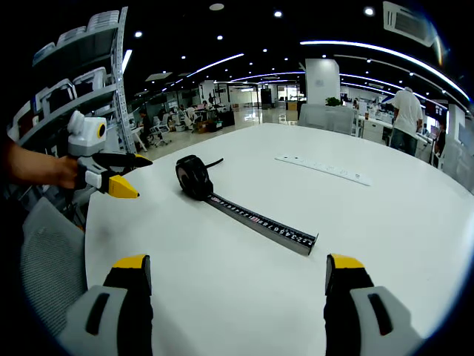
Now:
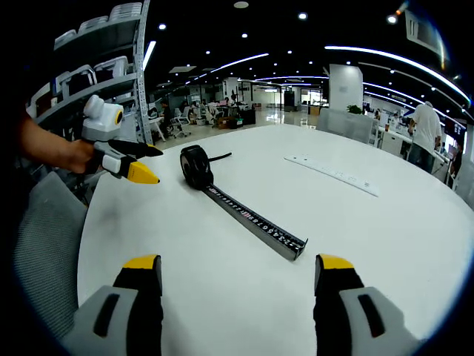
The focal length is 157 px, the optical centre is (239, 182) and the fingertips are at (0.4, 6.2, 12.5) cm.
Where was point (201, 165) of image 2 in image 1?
[200, 175]
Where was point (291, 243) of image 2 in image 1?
[303, 239]
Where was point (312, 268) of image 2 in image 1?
[323, 265]
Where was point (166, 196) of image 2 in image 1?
[164, 209]
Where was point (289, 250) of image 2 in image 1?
[303, 246]
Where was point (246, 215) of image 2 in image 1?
[255, 220]
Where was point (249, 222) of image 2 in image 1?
[259, 225]
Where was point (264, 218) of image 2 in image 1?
[273, 220]
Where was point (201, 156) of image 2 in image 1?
[199, 166]
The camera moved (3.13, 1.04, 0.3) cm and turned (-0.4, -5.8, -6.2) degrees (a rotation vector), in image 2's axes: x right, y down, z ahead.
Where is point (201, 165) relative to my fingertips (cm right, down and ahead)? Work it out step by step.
Match in image 1: (200, 175)
Lens distortion: small
Without the rotation = (200, 175) rotated by (0.4, 5.8, 6.2) degrees = (217, 171)
Shift in x = 217 - 201 = 16 px
Pixels from centre = 217 - 239 = -22 px
Depth = (focal length * move right - pixels from centre * move ahead) / shift = (157 * 3.13 - (-22) * 0.3) / 16 = (491.41 - (-6.6)) / 16 = 498.01 / 16 = 31.1 cm
Right of the camera ~ -7.9 cm
Down from the camera ~ -3.5 cm
Offset = (right, down, depth) - fingertips = (-7.9, -3.5, 31.1) - (0.4, 6.2, 12.5) = (-8.3, -9.7, 18.6) cm
Would the fingertips close on that exact spot? no
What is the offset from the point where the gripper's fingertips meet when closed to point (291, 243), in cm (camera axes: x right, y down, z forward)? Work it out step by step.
Match in image 1: (303, 239)
Lens distortion: too large to triangulate
Depth by eye ~ 17.8 cm
Right of the camera ~ 6.4 cm
Down from the camera ~ 7.5 cm
Offset = (right, down, depth) - fingertips = (6.4, 7.5, 17.8) - (0.4, 6.2, 12.5) = (6.0, 1.3, 5.3) cm
Would the fingertips close on that exact spot? no
